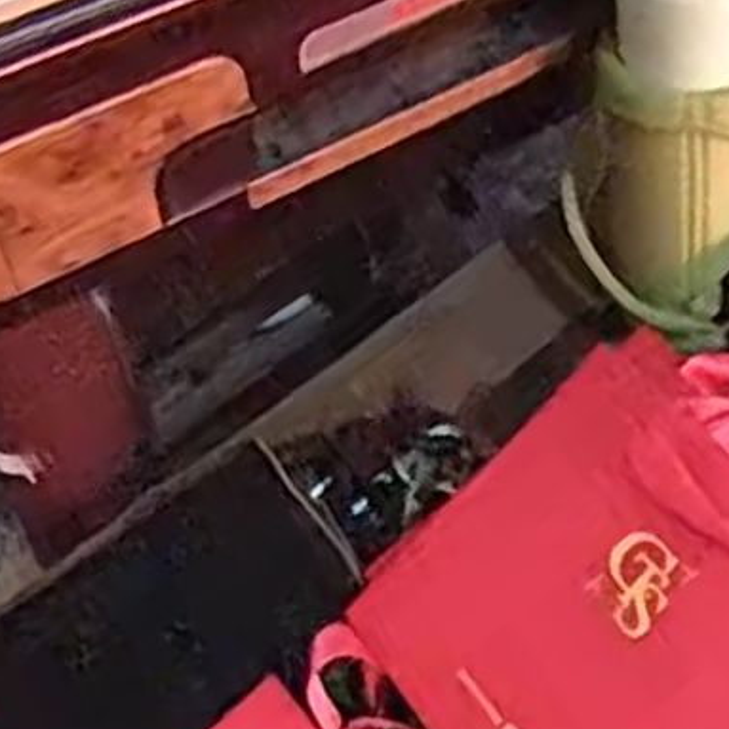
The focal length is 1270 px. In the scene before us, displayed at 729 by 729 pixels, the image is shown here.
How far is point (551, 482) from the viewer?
458 millimetres

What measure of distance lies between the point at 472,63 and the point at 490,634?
22.7cm

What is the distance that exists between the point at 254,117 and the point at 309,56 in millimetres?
31

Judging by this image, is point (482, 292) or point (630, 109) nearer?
point (630, 109)

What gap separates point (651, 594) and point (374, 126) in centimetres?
20.7

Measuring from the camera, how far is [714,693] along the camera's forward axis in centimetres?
41.8

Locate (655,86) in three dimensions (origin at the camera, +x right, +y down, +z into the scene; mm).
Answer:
(115, -110, 495)

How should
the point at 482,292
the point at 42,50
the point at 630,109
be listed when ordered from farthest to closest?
1. the point at 482,292
2. the point at 630,109
3. the point at 42,50

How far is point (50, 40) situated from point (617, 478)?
241 millimetres

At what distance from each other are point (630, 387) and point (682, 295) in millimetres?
116

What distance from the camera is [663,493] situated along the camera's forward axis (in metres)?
0.439

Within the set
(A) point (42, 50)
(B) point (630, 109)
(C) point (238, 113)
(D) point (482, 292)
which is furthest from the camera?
(D) point (482, 292)

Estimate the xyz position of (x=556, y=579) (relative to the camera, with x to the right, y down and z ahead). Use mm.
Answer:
(65, 72, 449)

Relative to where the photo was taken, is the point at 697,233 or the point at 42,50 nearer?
the point at 42,50

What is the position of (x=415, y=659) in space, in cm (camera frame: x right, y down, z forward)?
(1.8, 10.1, 46.1)

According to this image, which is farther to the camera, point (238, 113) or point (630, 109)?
point (630, 109)

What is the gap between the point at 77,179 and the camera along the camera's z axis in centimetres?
44.0

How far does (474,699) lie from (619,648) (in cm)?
5.2

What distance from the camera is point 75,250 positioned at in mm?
461

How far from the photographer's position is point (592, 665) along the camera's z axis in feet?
1.440

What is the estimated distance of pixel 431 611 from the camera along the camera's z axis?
464mm

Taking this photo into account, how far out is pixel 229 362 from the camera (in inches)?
42.34

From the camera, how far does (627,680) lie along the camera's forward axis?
43.3cm
